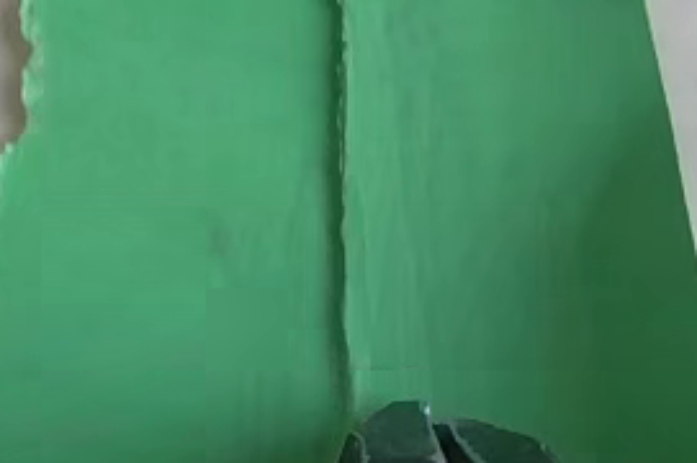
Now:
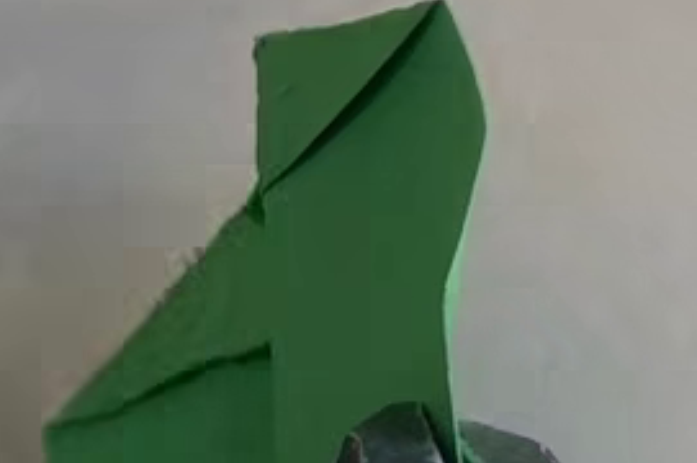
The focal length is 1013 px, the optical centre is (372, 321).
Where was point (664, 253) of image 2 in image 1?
out of view
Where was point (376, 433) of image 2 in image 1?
on the gripper
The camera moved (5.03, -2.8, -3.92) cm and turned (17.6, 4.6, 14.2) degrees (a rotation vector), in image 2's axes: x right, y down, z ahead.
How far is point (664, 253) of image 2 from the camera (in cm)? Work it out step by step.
Same point in image 1: out of view, so can't triangulate
Estimated depth ≈ 20.6 cm
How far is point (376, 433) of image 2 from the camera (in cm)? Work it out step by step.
Same point in image 1: it moves with the camera, so can't triangulate
Estimated depth ≈ 8.3 cm
